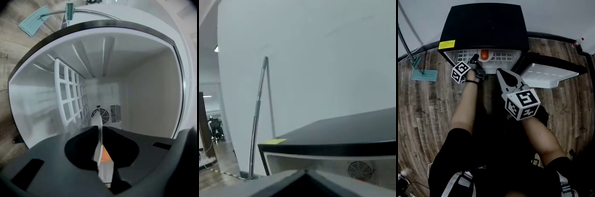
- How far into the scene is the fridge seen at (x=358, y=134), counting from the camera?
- 22.0 centimetres
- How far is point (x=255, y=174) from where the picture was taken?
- 101.5 centimetres
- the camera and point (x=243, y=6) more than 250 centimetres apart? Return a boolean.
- false
